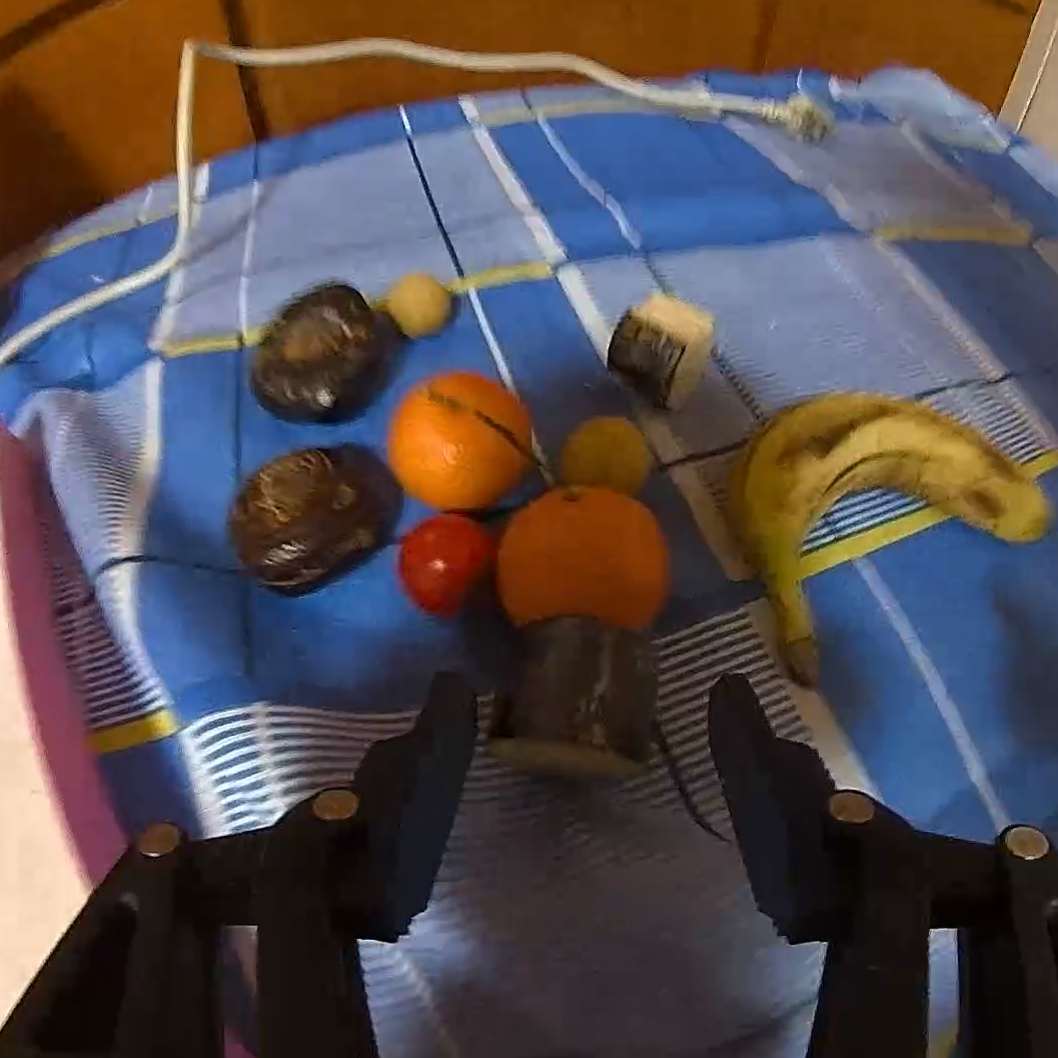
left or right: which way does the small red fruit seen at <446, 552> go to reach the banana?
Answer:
right
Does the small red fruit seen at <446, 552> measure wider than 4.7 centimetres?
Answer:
no
